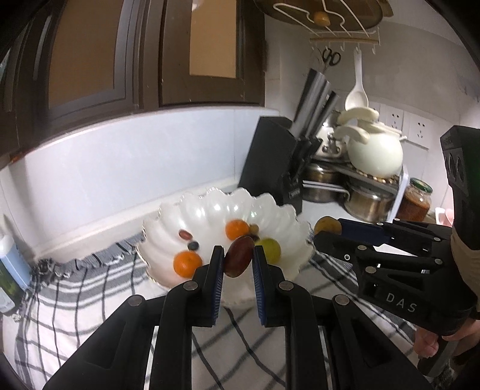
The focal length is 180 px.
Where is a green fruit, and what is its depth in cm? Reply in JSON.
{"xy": [270, 250], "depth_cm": 27.5}
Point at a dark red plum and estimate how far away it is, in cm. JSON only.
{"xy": [239, 259], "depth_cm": 11.4}
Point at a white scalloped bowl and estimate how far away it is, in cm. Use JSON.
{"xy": [210, 207], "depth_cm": 39.7}
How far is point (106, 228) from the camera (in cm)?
31.4
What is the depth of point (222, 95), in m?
0.46
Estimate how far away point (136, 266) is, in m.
0.29
